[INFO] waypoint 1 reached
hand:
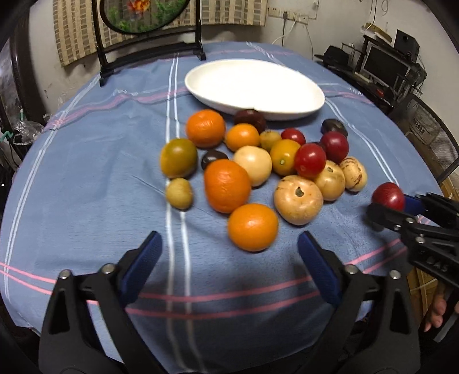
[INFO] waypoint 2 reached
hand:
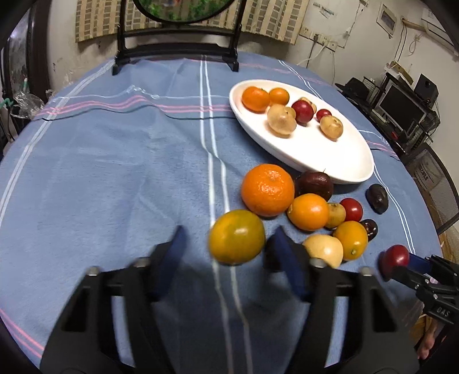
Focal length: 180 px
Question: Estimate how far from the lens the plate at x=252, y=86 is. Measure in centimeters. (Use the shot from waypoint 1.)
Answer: approx. 31.1 cm

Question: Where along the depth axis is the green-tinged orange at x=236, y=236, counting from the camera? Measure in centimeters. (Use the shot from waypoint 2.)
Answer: approx. 10.8 cm

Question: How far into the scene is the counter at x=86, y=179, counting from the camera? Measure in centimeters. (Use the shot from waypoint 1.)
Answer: approx. 17.2 cm

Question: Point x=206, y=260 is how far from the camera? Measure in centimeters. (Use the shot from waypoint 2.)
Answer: approx. 12.3 cm

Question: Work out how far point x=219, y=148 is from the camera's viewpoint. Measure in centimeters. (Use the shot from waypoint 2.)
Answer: approx. 20.4 cm

